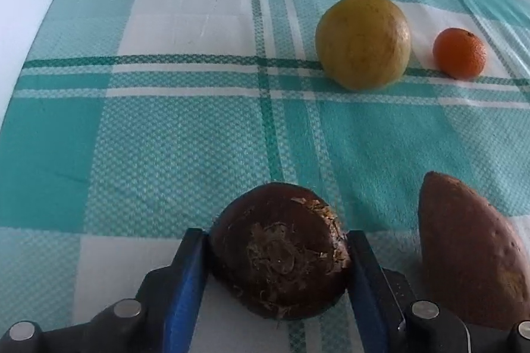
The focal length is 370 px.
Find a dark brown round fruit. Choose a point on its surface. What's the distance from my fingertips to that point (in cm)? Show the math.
Where the fingertips would meet: at (272, 240), depth ≈ 13.1 cm
Dark brown round fruit: at (281, 250), depth ≈ 10.2 cm
Ahead = object depth - fingertip depth = 10.2 - 13.1 = -2.9 cm
Right of the fingertips ≈ 0.3 cm
Down from the fingertips ≈ -0.4 cm
Total distance = √(ahead² + right² + down²) = √((-2.9)² + 0.3² + (-0.4)²) = 2.9 cm
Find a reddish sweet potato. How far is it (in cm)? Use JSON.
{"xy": [474, 250], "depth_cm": 10.7}
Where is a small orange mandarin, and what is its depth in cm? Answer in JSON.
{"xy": [459, 52], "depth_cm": 19.3}
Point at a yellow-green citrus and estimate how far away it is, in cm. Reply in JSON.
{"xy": [363, 41], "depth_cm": 15.8}
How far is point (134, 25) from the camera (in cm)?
19.8
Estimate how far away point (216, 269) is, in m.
0.11
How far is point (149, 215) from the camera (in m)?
0.14
